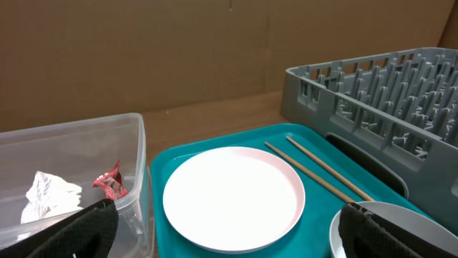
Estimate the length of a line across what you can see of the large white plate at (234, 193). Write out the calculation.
Actual size ≈ 17.7 cm
Edge pixels: (163, 200), (304, 200)
Size in pixels = 304 - 163 = 141 px
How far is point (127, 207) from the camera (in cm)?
19.2
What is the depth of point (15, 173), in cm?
32.3
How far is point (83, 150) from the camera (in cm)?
33.6
